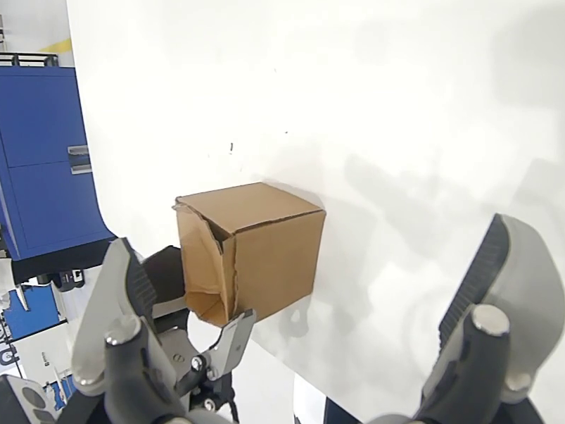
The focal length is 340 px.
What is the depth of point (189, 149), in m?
0.372
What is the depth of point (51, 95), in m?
1.077
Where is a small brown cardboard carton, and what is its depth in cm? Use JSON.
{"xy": [250, 242], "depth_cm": 21.5}
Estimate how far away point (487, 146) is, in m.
0.171
